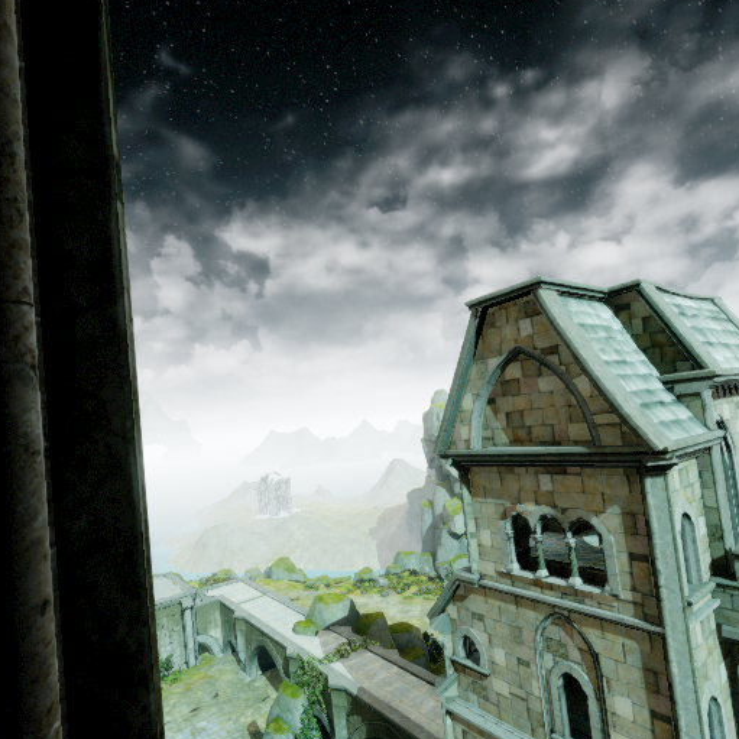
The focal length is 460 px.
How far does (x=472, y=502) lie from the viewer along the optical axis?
14816 mm

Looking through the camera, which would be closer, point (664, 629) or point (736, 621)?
point (664, 629)

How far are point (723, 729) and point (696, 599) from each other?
3.55 metres

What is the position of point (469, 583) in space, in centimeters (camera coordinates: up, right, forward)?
(-690, 319, 1457)

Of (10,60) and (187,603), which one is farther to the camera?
(187,603)

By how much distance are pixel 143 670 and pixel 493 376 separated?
13.5 m

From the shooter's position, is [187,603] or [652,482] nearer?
[652,482]

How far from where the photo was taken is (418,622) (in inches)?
1675

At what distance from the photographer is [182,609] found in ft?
124

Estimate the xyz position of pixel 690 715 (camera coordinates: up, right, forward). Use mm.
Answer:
(-7662, 7091, 10018)

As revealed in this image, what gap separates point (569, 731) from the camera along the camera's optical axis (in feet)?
40.6

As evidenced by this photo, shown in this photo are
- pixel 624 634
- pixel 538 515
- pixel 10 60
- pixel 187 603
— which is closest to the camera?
pixel 10 60

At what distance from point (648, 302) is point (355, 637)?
88.9 feet

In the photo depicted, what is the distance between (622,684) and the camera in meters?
11.1

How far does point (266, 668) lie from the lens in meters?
36.0

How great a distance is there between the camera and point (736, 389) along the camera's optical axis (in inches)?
587

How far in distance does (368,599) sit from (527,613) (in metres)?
40.7

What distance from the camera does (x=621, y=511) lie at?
443 inches

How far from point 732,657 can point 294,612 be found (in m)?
31.1

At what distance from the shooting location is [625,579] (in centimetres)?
1115

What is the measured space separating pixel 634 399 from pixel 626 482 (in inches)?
78.6

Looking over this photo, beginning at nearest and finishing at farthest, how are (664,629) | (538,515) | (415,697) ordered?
(664,629) → (538,515) → (415,697)

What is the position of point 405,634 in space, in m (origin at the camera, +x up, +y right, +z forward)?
(-20.12, 2.72, 33.96)
